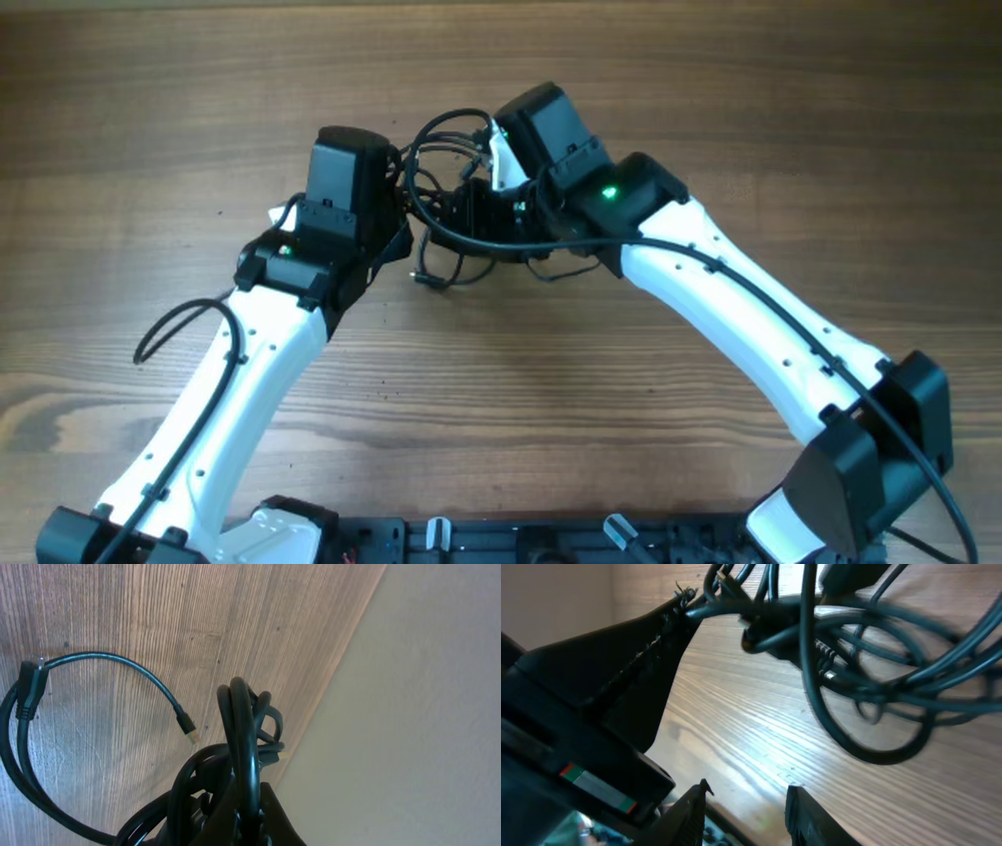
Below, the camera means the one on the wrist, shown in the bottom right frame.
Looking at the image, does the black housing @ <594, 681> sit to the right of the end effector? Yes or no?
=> No.
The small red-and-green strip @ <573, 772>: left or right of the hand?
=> Left.
